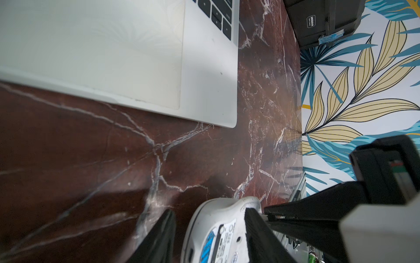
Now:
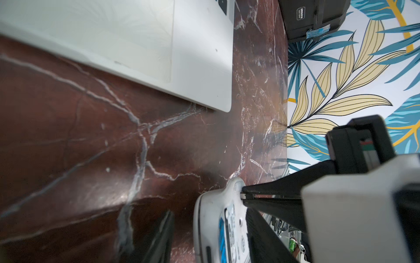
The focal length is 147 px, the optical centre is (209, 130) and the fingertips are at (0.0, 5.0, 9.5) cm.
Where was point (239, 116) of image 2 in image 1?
[246, 129]
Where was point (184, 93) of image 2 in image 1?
[191, 116]
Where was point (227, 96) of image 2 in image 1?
[232, 113]
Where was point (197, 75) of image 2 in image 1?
[203, 99]
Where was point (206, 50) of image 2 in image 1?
[211, 75]
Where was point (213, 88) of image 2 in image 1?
[219, 107]
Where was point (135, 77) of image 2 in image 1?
[151, 109]
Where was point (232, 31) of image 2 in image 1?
[237, 52]
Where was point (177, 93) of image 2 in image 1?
[186, 116]
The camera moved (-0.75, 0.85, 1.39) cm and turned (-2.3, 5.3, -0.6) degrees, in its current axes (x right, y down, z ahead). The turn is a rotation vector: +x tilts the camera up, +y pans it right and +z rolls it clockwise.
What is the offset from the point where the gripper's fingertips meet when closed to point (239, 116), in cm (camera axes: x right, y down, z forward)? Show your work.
Same point in image 1: (246, 129)
Lens distortion: small
Without the rotation = (246, 129) rotated by (2.3, -5.3, 0.6) degrees = (232, 123)
Shift in x = 232 - 239 = -7 px, too small to triangulate
Estimated depth ≈ 21.0 cm
Right of the camera = (x - centre x) * depth / focal length = (239 - 209) * 21.0 / 147 = 4.3 cm
Down from the camera = (y - centre y) * depth / focal length = (116 - 130) * 21.0 / 147 = -2.0 cm
From the fingertips = (right, down, depth) - fingertips = (4.3, -2.0, 21.0) - (0.0, 5.0, 9.5) = (4.3, -7.0, 11.5) cm
Between the fingers? no
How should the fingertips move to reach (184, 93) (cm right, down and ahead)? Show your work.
Same point in image 1: (191, 116)
Lens distortion: small
Without the rotation = (191, 116) rotated by (2.3, -5.3, 0.6) degrees = (177, 109)
Shift in y = 109 - 93 = 16 px
Pixels from centre = 109 - 130 = -21 px
Depth = (focal length * move down - pixels from centre * move ahead) / shift = (147 * 0.85 - (-21) * 1.39) / 16 = (124.95 - (-29.19)) / 16 = 154.14 / 16 = 9.6 cm
Right of the camera = (x - centre x) * depth / focal length = (184 - 209) * 9.6 / 147 = -1.6 cm
Down from the camera = (y - centre y) * depth / focal length = (93 - 130) * 9.6 / 147 = -2.4 cm
From the fingertips = (right, down, depth) - fingertips = (-1.6, -2.4, 9.6) - (0.0, 5.0, 9.5) = (-1.6, -7.4, 0.1) cm
Between the fingers? no
